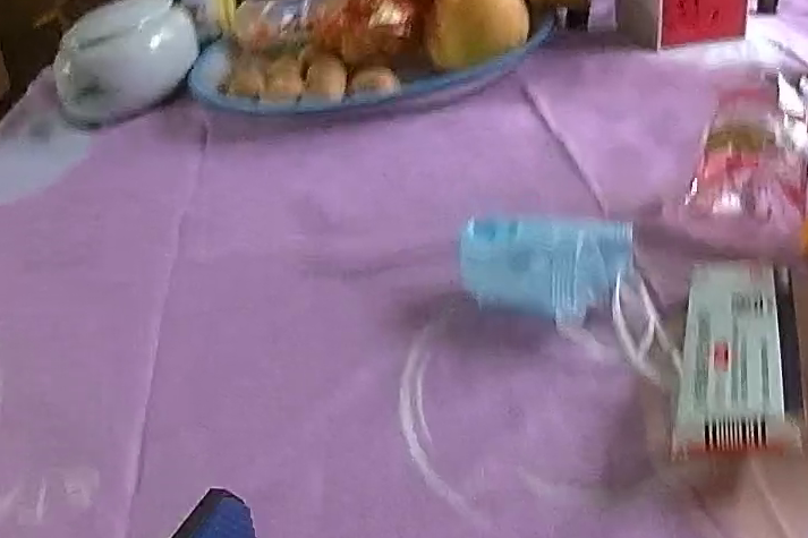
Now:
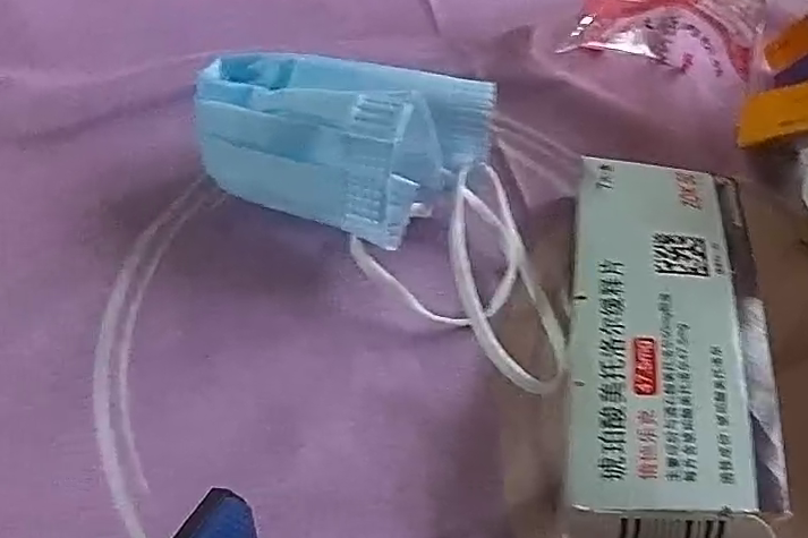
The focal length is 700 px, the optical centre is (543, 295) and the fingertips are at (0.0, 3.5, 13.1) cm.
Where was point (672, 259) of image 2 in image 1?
[739, 307]
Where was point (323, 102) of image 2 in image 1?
[536, 237]
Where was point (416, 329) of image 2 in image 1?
[595, 362]
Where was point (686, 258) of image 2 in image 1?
[747, 305]
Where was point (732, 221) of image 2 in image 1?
[779, 286]
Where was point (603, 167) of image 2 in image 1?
[704, 269]
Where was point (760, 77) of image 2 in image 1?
out of view
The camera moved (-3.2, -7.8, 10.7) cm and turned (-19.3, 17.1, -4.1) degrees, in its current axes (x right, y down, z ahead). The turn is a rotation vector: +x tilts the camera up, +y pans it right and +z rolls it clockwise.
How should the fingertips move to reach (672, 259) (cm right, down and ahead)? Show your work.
Match in image 1: (739, 307)
Lens distortion: small
Corrected for the turn = (739, 307) rotated by (19.3, -17.1, 4.1) degrees = (535, 73)
Disparity in y = 73 − 259 = -186 px
Pixels from centre = 73 − 295 = -222 px
Depth = (focal length × move down − pixels from centre × move ahead) / disparity = (700 × (-7.8) − (-222) × 10.7) / (-186) = (-5460 − (-2375.4)) / (-186) = -3084.6 / (-186) = 16.6 cm
Right of the camera = (x − centre x) × depth / focal length = (672 − 543) × 16.6 / 700 = 3.1 cm
Down from the camera = (y − centre y) × depth / focal length = (259 − 295) × 16.6 / 700 = -0.9 cm
From the fingertips = (right, down, depth) − fingertips = (3.1, -0.9, 16.6) − (0.0, 3.5, 13.1) = (3.1, -4.4, 3.5) cm
Would closing now pinch that exact spot? no
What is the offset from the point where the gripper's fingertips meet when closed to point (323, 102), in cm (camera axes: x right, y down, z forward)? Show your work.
Match in image 1: (536, 237)
Lens distortion: too large to triangulate
Estimated depth ≈ 15.3 cm
Right of the camera ≈ -5.1 cm
Down from the camera ≈ -4.5 cm
From the fingertips = (right, down, depth) − fingertips = (-5.1, -4.5, 15.3) − (0.0, 3.5, 13.1) = (-5.1, -8.0, 2.2) cm
Would closing now pinch that exact spot? no
